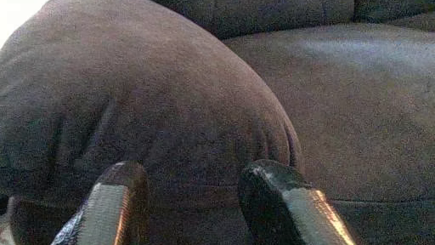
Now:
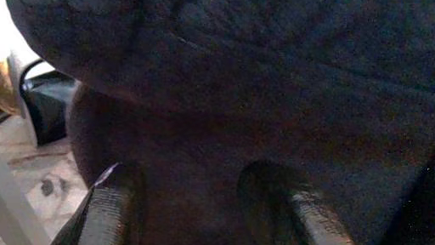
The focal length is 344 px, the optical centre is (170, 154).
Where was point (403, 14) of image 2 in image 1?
[186, 152]
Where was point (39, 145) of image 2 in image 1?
out of view
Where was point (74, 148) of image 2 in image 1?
[15, 238]
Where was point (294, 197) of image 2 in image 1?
on the gripper
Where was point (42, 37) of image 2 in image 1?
out of view
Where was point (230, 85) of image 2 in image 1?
hidden
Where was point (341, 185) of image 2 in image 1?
[202, 235]
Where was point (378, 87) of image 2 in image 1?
[186, 186]
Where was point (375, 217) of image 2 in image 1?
out of view
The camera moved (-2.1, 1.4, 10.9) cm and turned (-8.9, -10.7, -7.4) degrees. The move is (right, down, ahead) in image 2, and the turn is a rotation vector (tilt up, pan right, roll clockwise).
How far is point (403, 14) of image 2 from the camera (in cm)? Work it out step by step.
Match in image 1: (186, 152)
Lens distortion: small
Corrected for the turn = (186, 152) rotated by (8.9, 10.7, 7.4) degrees = (256, 104)
Disparity in x = 256 − 403 = -147 px
Pixels from centre = 256 − 170 = 86 px
Depth = (focal length × move right − pixels from centre × move ahead) / disparity = (344 × (-2.1) − 86 × 10.9) / (-147) = (-722.4 − 937.4) / (-147) = -1659.8 / (-147) = 11.3 cm
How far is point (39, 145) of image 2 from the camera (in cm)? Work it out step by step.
Match in image 1: out of view, so can't triangulate
Depth by eye ≈ 87.8 cm
